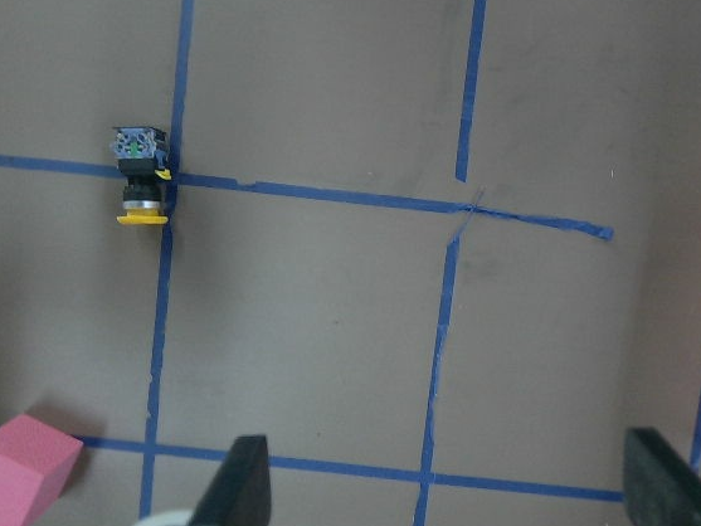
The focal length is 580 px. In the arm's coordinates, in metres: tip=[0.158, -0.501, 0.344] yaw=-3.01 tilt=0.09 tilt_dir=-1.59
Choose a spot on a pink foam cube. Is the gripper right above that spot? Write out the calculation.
Pink foam cube: at (34, 456)
Where the gripper would land: (411, 296)
Error right in the image ≈ -0.306 m
Error up in the image ≈ -0.118 m
Image right, in the arm's axes = (cos(yaw), sin(yaw)) = (cos(-3.01), sin(-3.01)) = (-0.991, -0.131)
Image up, in the arm's axes = (-sin(yaw), cos(yaw)) = (0.131, -0.991)
Move = error right × image right + error up × image up = -0.306 × (-0.991, -0.131) + (-0.118) × (0.131, -0.991) = (0.288, 0.157) m
New position = tip + move = (0.158, -0.501) + (0.288, 0.157) = (0.446, -0.344) m
Distance to move = √(0.288² + 0.157²) = 0.328 m
Lined up (within 0.02 m)? 0.328 ≥ 0.02, so no
